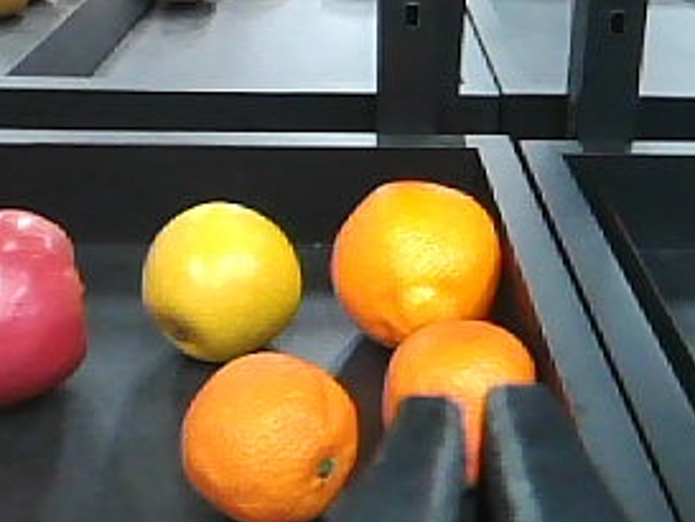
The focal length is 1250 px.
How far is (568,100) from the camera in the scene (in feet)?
2.762

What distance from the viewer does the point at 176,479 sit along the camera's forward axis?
1.963 ft

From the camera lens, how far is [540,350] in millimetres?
594

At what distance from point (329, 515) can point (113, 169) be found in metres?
0.325

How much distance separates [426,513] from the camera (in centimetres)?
9.2

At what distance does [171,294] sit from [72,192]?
0.618 feet

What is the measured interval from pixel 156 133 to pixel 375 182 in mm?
143

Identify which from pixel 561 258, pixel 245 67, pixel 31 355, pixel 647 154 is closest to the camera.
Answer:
pixel 31 355

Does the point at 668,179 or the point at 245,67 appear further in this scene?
the point at 245,67

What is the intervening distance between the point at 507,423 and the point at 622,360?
1.544ft

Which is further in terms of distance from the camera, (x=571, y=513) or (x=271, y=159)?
(x=271, y=159)

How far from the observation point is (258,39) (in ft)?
4.118

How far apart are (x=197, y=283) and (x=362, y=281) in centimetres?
8.6

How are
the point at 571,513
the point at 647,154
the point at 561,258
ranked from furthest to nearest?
the point at 647,154
the point at 561,258
the point at 571,513

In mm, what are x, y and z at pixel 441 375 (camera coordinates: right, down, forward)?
(42, 51, 560)

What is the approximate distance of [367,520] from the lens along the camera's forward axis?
0.093 metres

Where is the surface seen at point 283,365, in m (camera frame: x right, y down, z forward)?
(-0.027, 0.045, 0.555)

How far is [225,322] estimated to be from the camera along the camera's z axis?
657 mm

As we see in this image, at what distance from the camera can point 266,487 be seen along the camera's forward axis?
53.2 cm

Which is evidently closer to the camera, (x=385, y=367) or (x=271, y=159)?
(x=385, y=367)

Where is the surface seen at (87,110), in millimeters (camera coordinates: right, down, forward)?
(-180, -106, 899)

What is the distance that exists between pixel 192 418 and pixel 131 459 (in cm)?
7.6

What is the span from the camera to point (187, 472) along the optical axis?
0.556 metres
